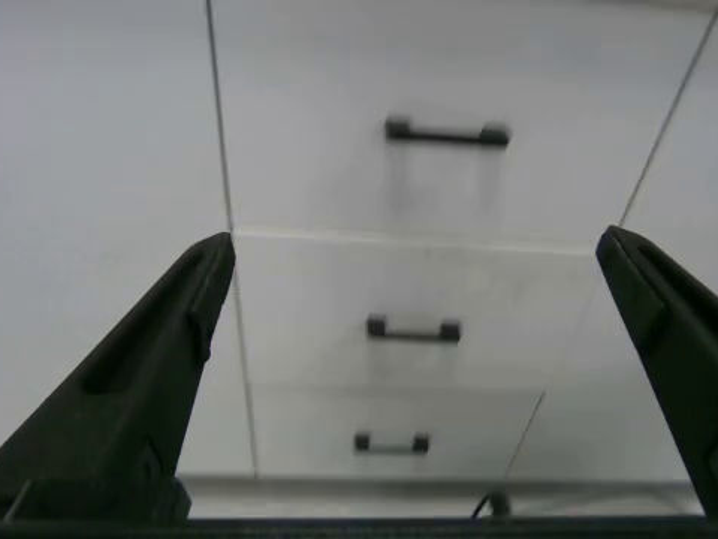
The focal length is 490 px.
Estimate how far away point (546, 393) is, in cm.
62.9
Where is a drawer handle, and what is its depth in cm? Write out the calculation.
Pixel: (494, 135)
Endpoints: (384, 127), (510, 137)
Size in the image = sqrt((510 - 384)^2 + (137 - 127)^2) = 126 px
Real size: about 10.5 cm
Depth = focal length * real size / size in the image = 490 * 10.5 / 126 = 40.8 cm
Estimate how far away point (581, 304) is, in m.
0.54
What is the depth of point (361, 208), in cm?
44.6
